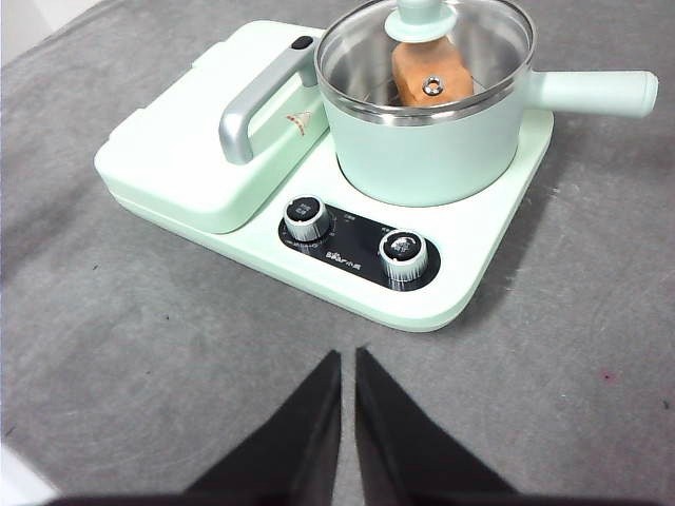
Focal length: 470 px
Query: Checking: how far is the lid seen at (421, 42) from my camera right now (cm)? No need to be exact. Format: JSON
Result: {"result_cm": 32}
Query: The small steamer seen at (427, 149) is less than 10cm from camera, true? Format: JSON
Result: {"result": false}
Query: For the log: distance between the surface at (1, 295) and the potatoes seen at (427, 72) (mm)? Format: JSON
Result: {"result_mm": 449}
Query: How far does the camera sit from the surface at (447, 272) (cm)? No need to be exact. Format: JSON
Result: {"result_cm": 33}
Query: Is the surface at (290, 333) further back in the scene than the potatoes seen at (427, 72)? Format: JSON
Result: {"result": true}
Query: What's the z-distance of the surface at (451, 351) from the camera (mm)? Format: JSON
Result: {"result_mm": 355}
